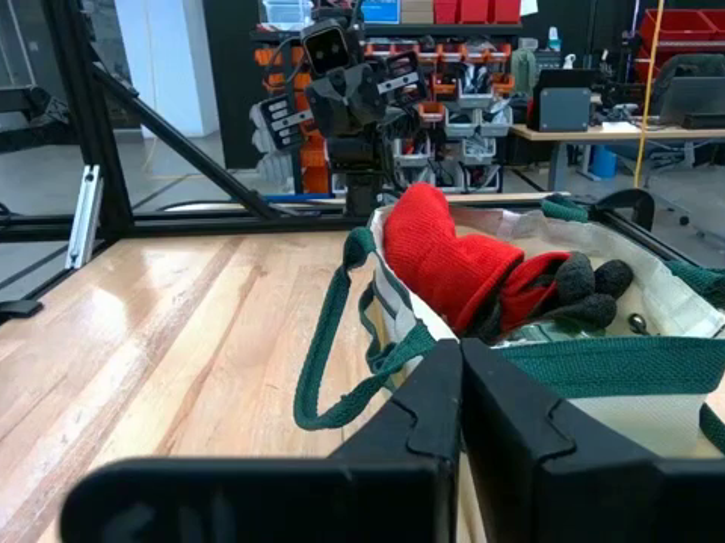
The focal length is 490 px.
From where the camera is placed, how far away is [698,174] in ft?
11.33

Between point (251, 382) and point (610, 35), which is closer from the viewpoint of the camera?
point (251, 382)

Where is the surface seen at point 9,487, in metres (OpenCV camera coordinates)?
(-0.213, 0.132, 0.315)

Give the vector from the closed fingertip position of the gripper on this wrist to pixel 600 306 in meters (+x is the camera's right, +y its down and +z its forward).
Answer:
(0.089, -0.003, 0.108)

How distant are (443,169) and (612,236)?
2.21 metres

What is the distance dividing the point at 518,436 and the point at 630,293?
7.64 inches

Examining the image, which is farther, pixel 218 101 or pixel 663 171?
pixel 218 101

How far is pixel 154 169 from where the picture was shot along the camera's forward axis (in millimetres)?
4185

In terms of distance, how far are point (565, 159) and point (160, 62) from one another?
4.17 m

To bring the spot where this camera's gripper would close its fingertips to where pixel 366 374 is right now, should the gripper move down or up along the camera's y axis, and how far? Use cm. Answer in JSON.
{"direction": "down", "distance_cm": 6.5}

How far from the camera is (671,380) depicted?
0.504ft

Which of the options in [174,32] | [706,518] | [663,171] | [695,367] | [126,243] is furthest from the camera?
[174,32]

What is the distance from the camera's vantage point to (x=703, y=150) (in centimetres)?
315.4

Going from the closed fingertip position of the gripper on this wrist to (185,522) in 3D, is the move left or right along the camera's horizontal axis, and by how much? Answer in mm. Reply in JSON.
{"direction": "left", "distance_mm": 34}

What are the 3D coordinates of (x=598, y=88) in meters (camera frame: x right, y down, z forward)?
(1.244, -0.966, 2.451)

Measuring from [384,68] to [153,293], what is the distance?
1.190ft

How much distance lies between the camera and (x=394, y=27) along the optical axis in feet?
7.29

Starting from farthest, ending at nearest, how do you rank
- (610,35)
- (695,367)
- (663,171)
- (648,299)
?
(610,35) > (663,171) > (648,299) > (695,367)

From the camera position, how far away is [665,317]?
0.20m

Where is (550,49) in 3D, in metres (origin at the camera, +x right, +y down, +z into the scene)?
(1.742, -2.064, 4.359)

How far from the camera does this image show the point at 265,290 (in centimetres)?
56.3

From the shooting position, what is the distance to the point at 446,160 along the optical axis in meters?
2.37

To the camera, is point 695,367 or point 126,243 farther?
point 126,243

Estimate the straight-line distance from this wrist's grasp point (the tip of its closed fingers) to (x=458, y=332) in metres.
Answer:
0.13

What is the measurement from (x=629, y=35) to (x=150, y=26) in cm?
449.5

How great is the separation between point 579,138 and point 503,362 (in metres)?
2.32

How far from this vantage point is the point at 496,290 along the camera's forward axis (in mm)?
233
